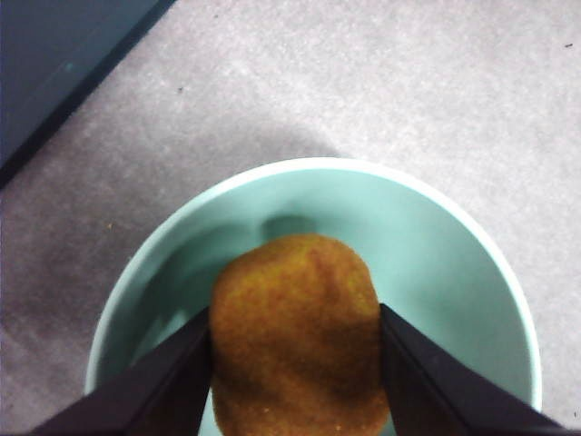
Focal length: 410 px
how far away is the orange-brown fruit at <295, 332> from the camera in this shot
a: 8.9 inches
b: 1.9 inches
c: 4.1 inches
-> c
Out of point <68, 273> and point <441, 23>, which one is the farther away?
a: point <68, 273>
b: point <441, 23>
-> b
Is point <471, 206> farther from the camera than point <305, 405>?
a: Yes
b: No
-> a
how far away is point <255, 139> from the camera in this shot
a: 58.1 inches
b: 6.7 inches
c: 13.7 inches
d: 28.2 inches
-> b
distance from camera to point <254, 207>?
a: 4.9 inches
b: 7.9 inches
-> a
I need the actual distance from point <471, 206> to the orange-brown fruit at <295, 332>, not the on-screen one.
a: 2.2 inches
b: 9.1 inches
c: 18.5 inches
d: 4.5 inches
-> d
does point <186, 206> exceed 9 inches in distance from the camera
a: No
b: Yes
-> a
